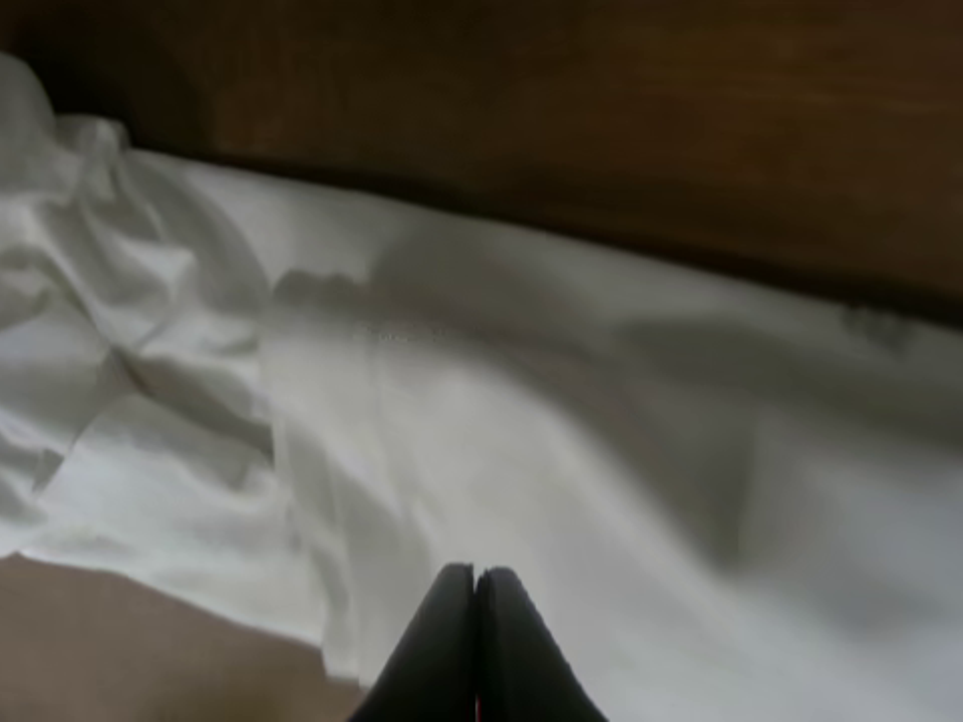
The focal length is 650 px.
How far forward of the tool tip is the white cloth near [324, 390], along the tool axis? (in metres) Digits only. 0.083
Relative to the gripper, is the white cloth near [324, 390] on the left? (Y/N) Y
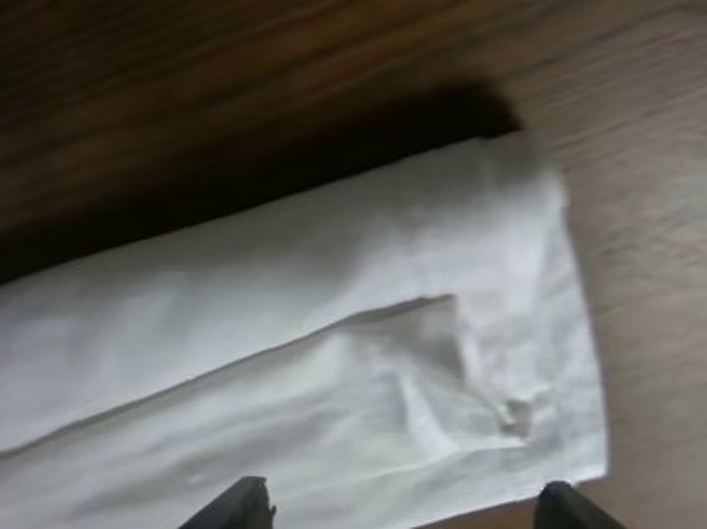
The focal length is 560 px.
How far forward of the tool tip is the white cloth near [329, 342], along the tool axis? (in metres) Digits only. 0.061
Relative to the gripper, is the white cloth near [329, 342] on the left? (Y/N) Y
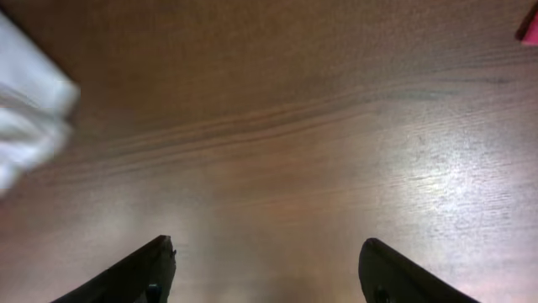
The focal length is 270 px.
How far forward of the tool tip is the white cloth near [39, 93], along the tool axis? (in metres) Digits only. 0.193
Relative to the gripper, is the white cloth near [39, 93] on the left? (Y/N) Y
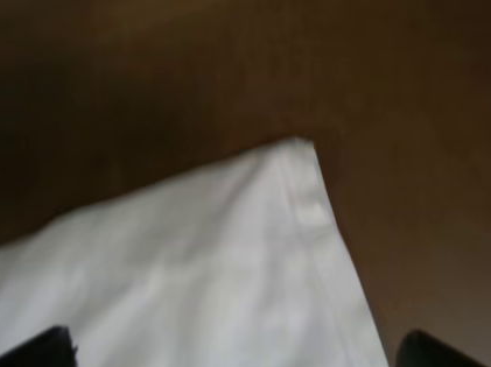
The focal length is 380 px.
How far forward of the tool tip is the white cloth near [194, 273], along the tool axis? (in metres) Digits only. 0.122
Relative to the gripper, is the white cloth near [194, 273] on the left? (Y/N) Y
